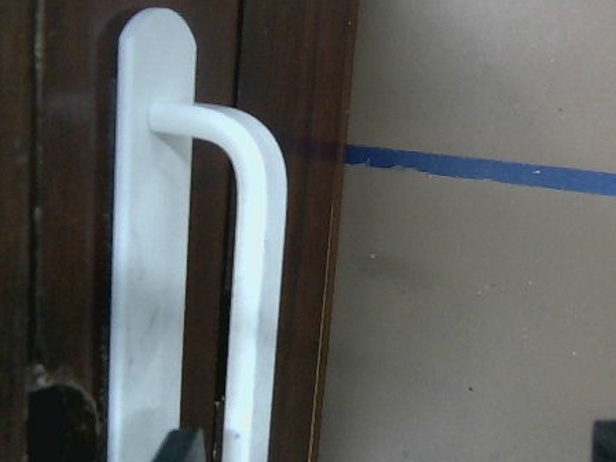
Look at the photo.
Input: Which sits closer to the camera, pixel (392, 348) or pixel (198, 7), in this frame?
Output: Pixel (198, 7) is the nearer one.
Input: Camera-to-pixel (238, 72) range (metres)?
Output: Looks like 0.196 metres.
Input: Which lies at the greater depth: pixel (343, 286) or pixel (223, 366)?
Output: Pixel (343, 286) lies farther out.
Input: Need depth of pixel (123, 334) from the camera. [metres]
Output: I'd estimate 0.156 metres.
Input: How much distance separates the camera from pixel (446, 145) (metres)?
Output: It's roughly 0.289 metres from the lens.
